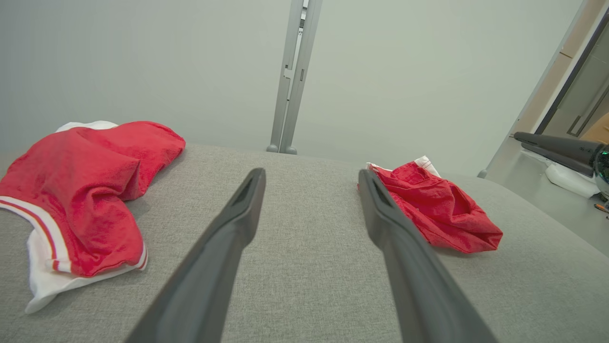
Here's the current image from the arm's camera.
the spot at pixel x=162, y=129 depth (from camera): 38 centimeters
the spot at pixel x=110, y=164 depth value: 22 centimeters
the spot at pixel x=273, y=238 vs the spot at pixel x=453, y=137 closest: the spot at pixel x=273, y=238
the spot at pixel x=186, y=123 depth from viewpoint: 72 centimeters
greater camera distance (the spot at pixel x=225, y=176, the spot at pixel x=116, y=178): the spot at pixel x=225, y=176
